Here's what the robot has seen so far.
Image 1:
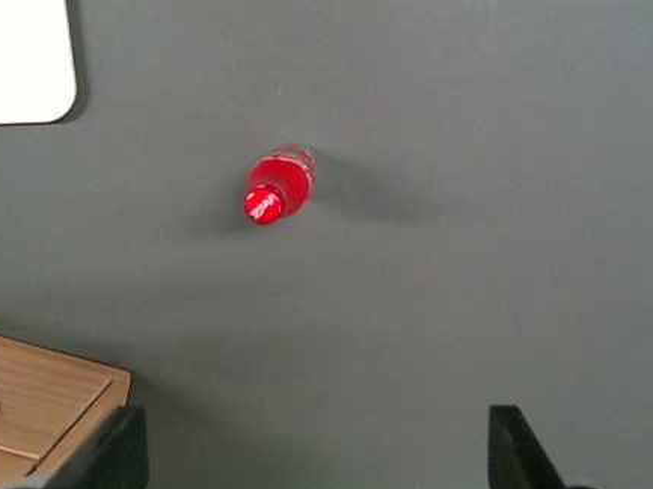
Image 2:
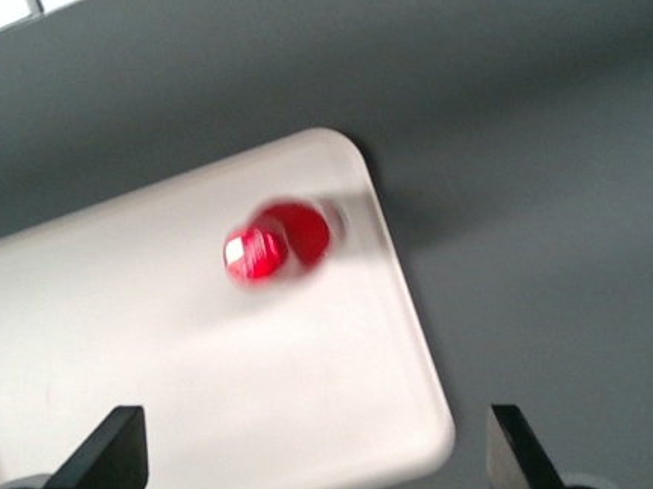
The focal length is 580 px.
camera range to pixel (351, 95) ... 43.7 centimeters.
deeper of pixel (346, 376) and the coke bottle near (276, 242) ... Pixel (346, 376).
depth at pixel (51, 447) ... 48.2 centimeters.
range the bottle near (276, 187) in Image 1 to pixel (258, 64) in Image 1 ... 16.1 centimeters.
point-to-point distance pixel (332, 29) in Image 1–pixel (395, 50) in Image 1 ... 6.4 centimeters.
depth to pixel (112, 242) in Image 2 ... 46.5 centimeters.
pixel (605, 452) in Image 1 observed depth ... 65.5 centimeters.
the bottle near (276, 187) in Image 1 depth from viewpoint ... 46.1 centimeters.
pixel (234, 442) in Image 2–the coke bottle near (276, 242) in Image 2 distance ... 21.9 centimeters.
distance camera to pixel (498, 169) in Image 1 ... 57.5 centimeters.
